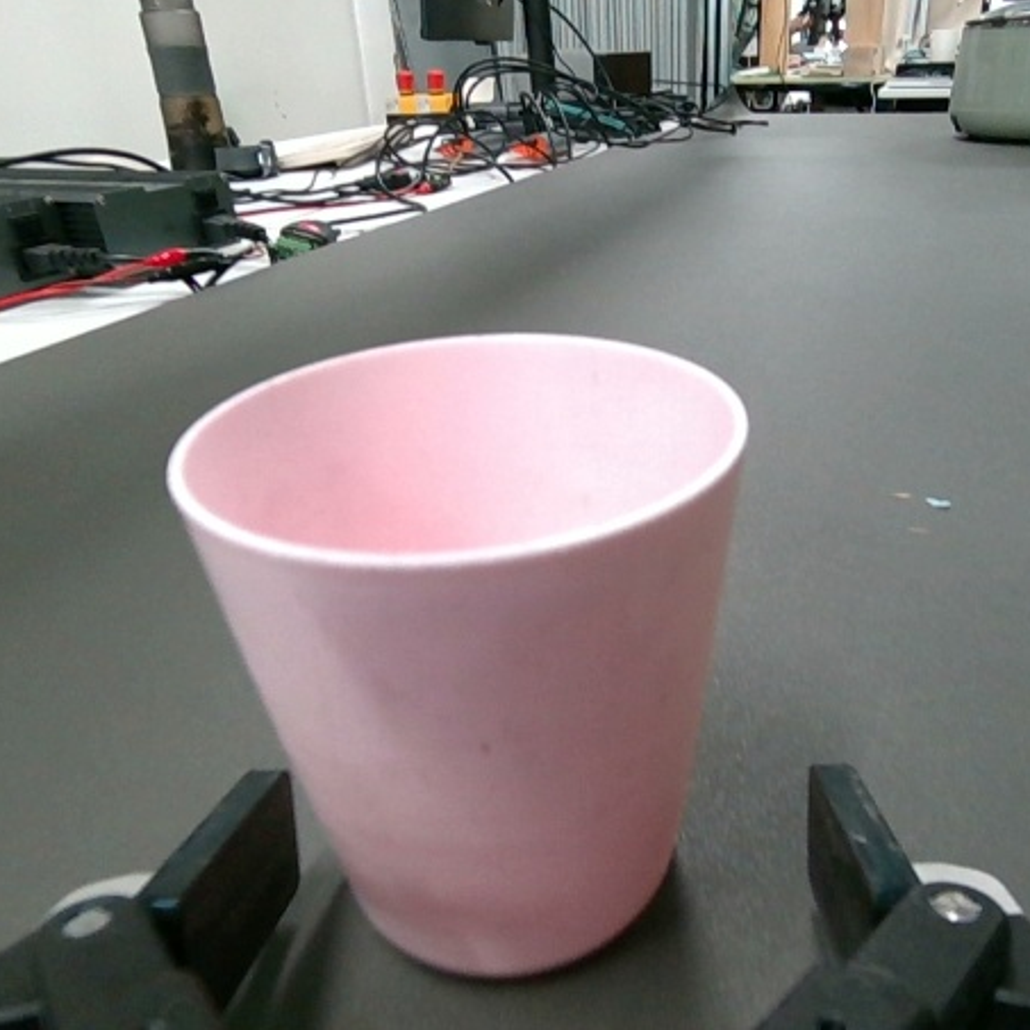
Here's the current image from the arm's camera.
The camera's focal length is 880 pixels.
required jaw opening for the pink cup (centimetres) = 6
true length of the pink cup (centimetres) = 10
